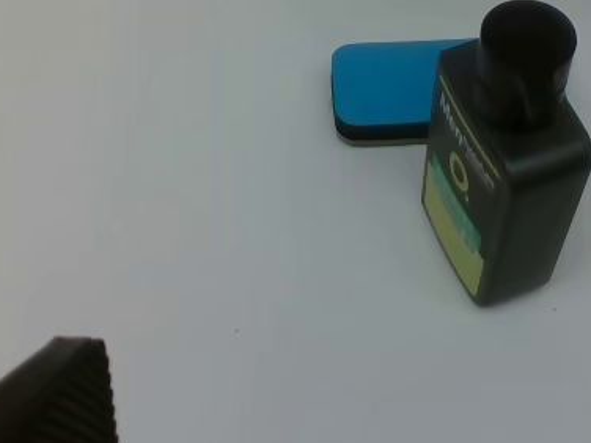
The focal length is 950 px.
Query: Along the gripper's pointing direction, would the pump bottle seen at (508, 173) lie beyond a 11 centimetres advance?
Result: yes
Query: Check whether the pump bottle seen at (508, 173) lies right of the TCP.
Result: yes
